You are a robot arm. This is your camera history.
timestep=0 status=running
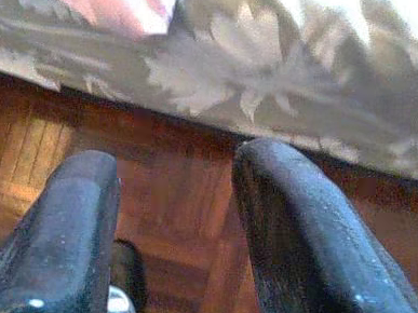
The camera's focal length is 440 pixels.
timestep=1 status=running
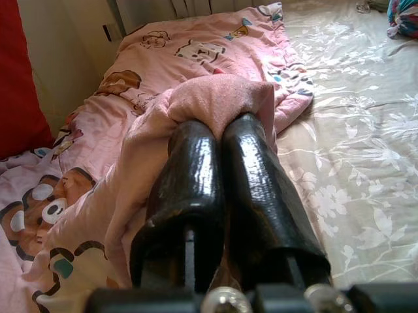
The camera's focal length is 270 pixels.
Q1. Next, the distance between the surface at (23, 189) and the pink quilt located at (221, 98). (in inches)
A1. 24.5in

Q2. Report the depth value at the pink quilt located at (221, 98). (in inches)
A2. 3.3in

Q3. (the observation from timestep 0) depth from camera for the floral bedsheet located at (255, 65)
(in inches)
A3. 14.0in

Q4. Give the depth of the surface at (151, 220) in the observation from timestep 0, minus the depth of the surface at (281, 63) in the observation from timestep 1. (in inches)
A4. -5.8in

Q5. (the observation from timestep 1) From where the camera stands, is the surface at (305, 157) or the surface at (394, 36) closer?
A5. the surface at (305, 157)

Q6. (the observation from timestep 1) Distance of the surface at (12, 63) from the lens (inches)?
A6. 23.2in

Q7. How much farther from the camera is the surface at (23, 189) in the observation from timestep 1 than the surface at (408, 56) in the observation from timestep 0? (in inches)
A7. 9.5in

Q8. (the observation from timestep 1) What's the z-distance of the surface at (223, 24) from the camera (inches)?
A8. 42.6in

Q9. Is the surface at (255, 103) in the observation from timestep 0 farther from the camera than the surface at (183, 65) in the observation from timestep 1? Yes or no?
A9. no

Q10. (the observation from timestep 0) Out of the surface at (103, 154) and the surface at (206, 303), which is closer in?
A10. the surface at (103, 154)

